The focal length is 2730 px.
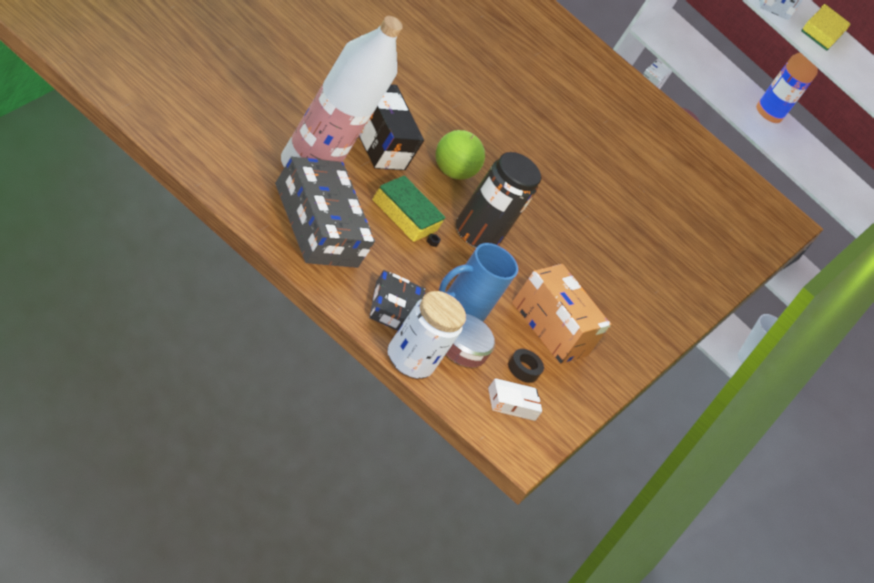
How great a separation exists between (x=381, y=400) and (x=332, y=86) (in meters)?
1.272

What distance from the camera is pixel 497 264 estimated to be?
4.194 metres

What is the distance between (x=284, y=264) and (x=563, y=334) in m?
0.453

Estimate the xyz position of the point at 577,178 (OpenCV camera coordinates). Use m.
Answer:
(0.236, -0.190, 4.591)

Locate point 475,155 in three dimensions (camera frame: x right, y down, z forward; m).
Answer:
(0.062, -0.218, 4.386)

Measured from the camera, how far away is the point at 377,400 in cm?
529.1

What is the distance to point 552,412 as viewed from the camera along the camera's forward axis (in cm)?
414.0

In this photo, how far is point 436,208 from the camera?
169.20 inches

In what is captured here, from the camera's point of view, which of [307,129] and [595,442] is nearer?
[307,129]

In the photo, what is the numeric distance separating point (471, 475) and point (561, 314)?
3.659ft

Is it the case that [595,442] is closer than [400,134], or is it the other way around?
[400,134]

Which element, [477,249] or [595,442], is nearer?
[477,249]

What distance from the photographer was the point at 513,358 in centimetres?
415.6

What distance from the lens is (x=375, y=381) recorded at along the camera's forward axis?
5327 millimetres

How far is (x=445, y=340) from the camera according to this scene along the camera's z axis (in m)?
3.990

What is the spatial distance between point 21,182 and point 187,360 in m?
0.488

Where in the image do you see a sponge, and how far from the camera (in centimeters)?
(409,208), 426.5 centimeters

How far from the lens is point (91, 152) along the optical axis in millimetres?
5402
